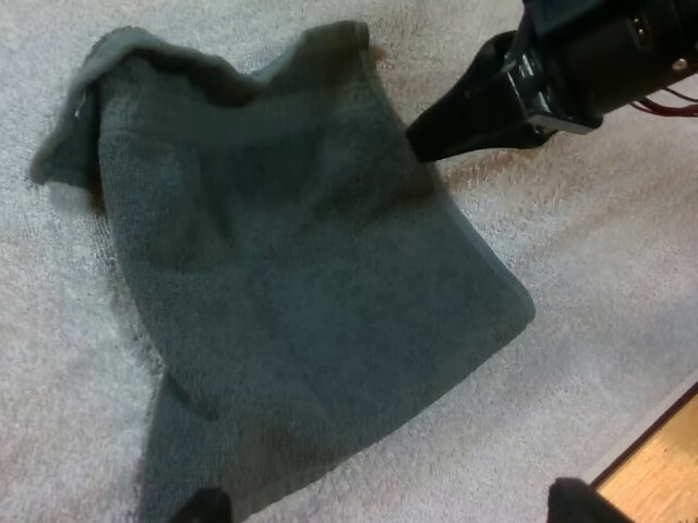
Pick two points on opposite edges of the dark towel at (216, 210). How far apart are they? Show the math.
Actual span ≈ 27.2 cm
Edge pixels: (110, 34), (360, 449)
Span in the image = sqrt((360 - 110)^2 + (449 - 34)^2) = 484 px
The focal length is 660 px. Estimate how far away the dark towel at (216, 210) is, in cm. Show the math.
Distance = focal length * actual span / span in the image = 660 * 27.2 / 484 = 37.1 cm
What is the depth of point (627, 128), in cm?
52.8
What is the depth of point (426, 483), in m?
0.38
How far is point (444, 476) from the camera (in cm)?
38.0
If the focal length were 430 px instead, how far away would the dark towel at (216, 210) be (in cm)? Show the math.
Distance = focal length * actual span / span in the image = 430 * 27.2 / 484 = 24.2 cm
